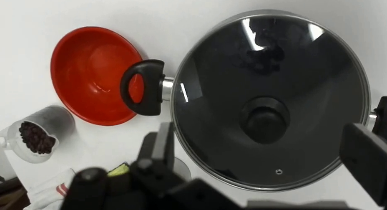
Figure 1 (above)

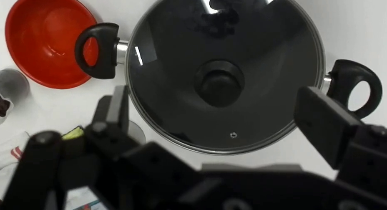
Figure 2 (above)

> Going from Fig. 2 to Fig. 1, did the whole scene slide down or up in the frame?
Down
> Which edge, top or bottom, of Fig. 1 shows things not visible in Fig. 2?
Top
